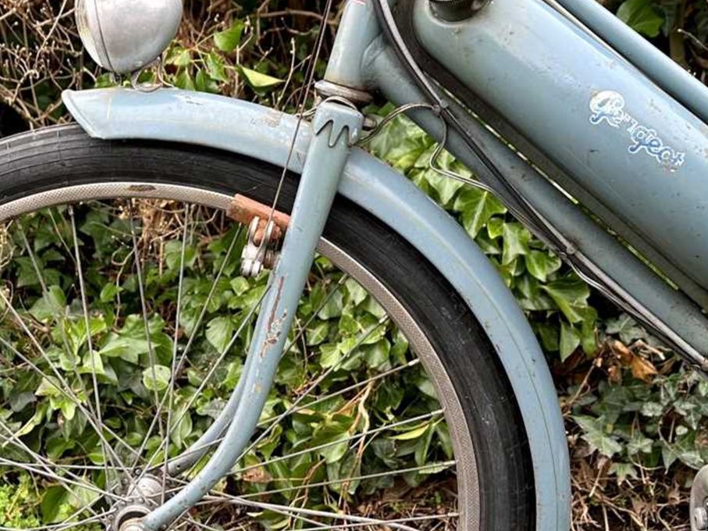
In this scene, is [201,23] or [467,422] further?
[201,23]

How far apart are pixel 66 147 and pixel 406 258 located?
510 millimetres

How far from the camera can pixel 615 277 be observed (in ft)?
4.87

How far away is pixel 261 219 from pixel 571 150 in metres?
0.43

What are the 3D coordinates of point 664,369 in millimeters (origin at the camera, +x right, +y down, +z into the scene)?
(799, 276, 2695)

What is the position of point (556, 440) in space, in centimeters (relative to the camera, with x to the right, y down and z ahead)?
(29, 25, 146)

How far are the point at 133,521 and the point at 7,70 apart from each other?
1501mm

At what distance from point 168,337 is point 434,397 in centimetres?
72

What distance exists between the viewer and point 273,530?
2478mm

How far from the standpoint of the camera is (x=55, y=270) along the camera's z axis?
2702mm

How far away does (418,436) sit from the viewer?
259 centimetres

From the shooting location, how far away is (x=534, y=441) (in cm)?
145

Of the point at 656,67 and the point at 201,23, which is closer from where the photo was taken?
the point at 656,67

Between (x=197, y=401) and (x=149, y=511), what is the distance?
3.27 feet

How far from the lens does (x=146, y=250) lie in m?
2.62

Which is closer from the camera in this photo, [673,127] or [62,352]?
[673,127]

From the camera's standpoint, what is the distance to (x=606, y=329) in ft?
8.69

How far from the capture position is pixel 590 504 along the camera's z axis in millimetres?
2766

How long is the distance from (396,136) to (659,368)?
0.92 meters

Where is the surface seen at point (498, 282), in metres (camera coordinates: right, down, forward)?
(0.20, 0.03, 1.48)

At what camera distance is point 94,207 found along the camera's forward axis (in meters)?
2.65
